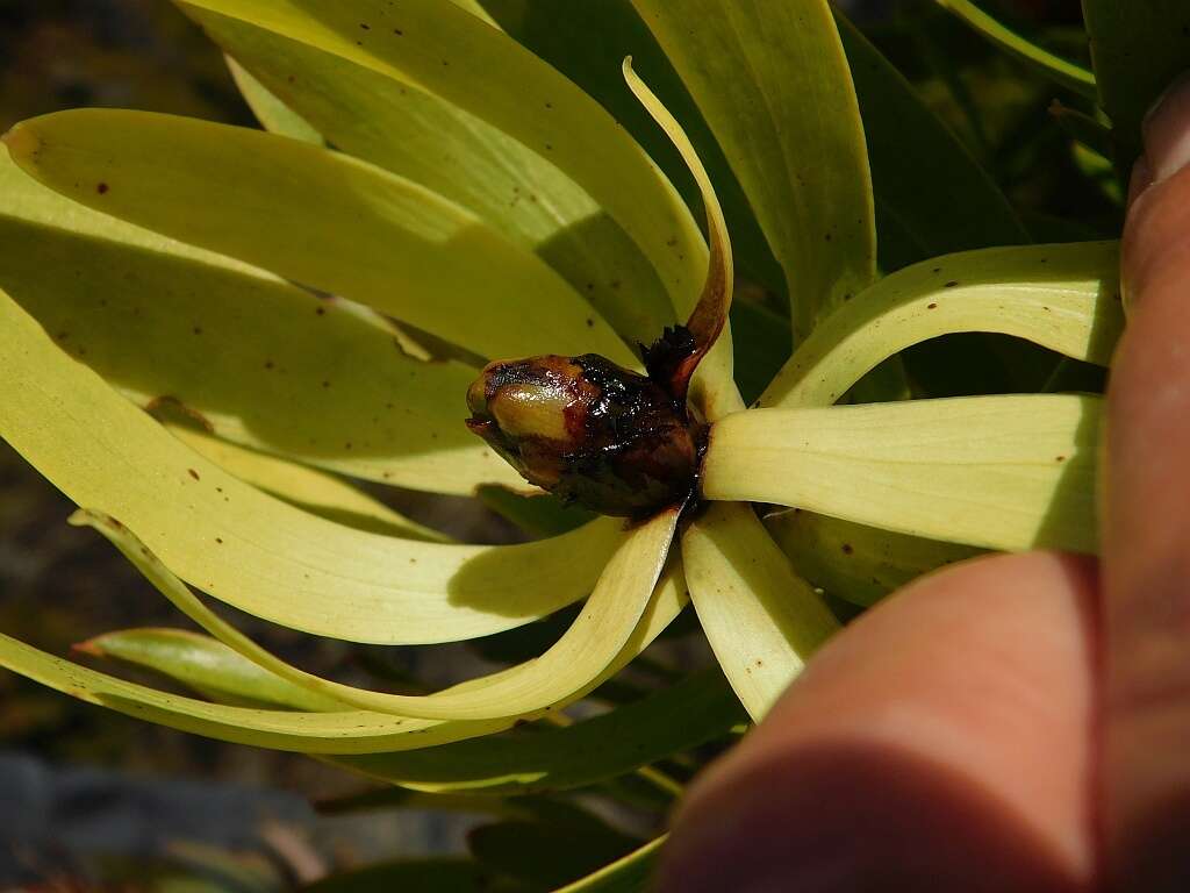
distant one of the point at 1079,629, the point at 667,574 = point at 667,574
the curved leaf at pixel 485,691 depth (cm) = 12.9
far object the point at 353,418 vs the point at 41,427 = point at 353,418
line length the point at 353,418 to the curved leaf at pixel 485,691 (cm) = 3.6
